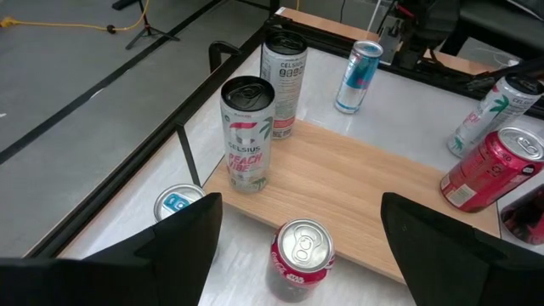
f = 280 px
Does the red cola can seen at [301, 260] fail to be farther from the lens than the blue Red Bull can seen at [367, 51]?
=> yes
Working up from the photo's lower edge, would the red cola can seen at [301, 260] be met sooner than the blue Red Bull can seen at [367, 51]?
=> yes
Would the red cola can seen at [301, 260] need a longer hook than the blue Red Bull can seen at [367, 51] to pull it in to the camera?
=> no
